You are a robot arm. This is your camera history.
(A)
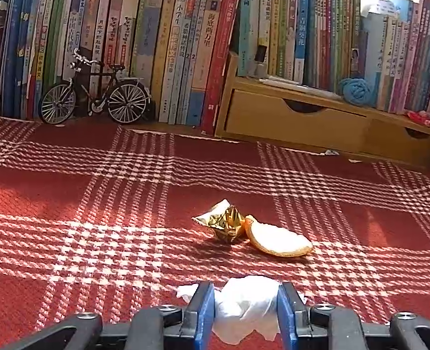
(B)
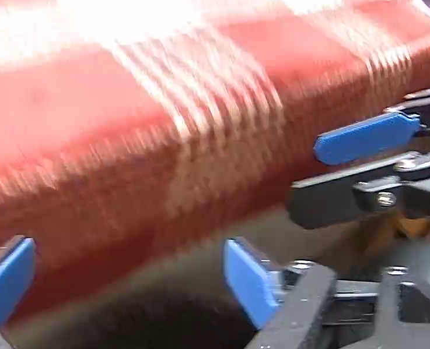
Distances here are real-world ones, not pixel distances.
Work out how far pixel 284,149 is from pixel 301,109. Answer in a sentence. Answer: The distance of pixel 284,149 from pixel 301,109 is about 3.7 cm.
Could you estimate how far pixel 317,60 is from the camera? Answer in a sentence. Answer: Relative to the camera, pixel 317,60 sits at a depth of 33.7 cm.
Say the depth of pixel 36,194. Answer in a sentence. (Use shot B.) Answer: The depth at pixel 36,194 is 20.0 cm.
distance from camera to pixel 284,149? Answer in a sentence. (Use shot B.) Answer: The camera sees pixel 284,149 at a depth of 33.5 cm.
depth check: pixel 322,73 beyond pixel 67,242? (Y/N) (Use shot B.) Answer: Y
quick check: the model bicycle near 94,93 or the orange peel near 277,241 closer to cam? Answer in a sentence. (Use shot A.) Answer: Of the two, the model bicycle near 94,93 and the orange peel near 277,241, the one nearest the camera is the orange peel.
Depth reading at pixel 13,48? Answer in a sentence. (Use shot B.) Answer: The range from the camera to pixel 13,48 is 25.7 cm.
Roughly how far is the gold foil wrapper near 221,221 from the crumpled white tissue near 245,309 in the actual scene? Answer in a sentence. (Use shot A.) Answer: Measured in 3D, the distance from the gold foil wrapper near 221,221 to the crumpled white tissue near 245,309 is 19.5 cm.
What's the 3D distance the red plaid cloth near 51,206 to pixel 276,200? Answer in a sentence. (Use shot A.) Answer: In the real scene, the red plaid cloth near 51,206 and pixel 276,200 are separated by 24.5 cm, point to point.
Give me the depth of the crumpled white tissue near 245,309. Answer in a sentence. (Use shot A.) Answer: The crumpled white tissue near 245,309 appears at a camera distance of 13.5 cm.
